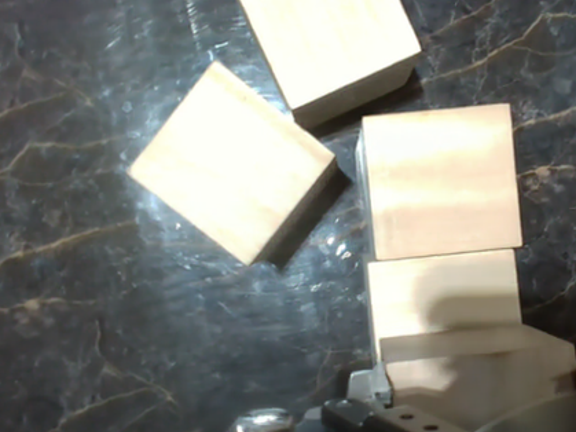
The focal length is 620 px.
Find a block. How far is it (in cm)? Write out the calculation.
Position in the image: (237, 168)
Opposite edges: (171, 116), (297, 216)
Size in pixels = √((297 − 171)² + (216 − 116)²) = 161 px
Actual size ≈ 6.3 cm
Distance from the camera = focal length × actual size ÷ size in pixels = 620 × 6.3 ÷ 161 = 24.3 cm
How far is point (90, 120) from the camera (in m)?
0.30
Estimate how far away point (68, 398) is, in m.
0.30
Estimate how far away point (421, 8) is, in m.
0.31
